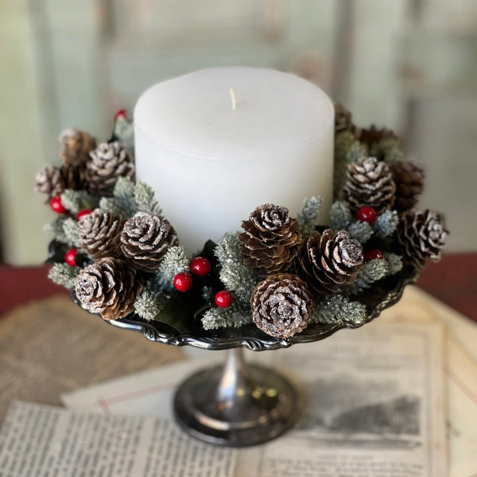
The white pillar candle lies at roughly 57.9 cm from the camera.
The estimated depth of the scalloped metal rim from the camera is 56.3 cm.
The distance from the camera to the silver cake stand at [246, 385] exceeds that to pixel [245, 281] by 14.1 cm.
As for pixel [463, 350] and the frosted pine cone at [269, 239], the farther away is pixel [463, 350].
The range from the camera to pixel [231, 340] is 56.2 cm.
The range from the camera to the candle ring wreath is 56.3 cm.
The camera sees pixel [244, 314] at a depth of 56.9 cm.
